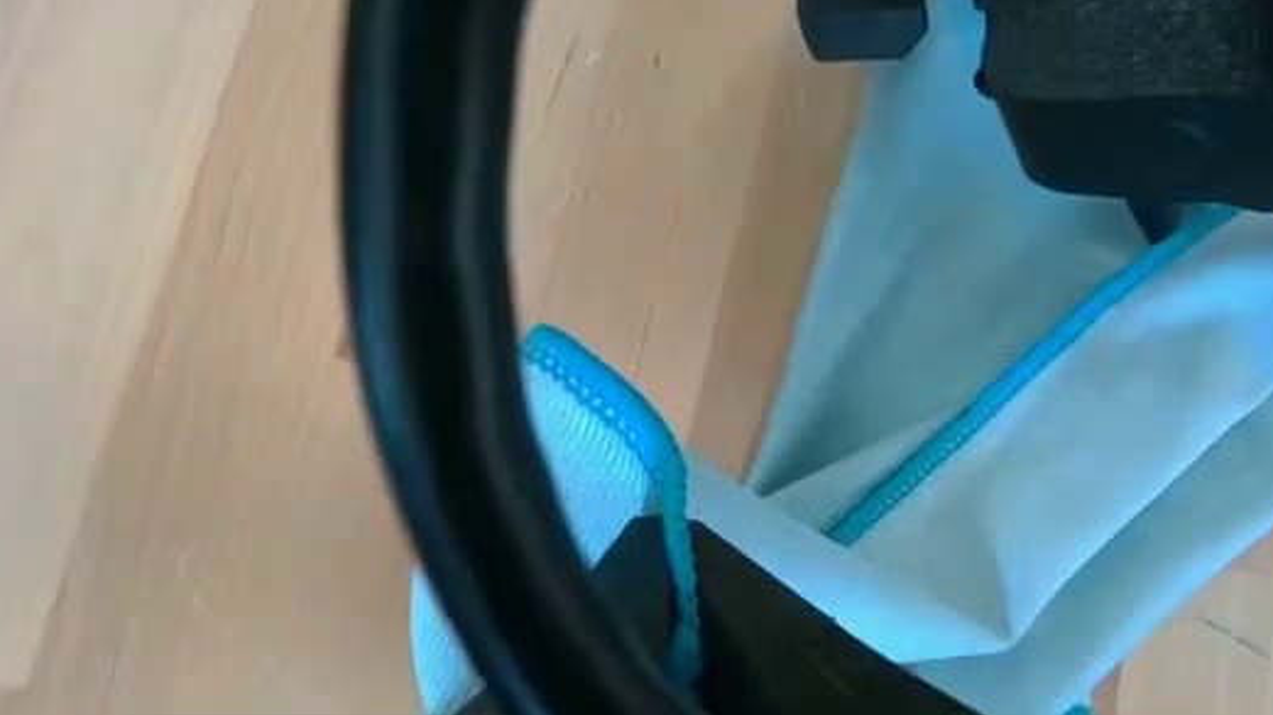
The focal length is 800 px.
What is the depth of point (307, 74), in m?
0.206
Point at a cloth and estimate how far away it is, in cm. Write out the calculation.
Location: (1075, 402)
Edges: (831, 220), (1172, 608)
Apparent size = sqrt((1172 - 831)^2 + (608 - 220)^2) = 517 px
Real size ≈ 14.2 cm
Distance = focal length * real size / apparent size = 800 * 14.2 / 517 = 22.0 cm
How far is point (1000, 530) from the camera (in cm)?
20.5
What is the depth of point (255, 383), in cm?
19.9
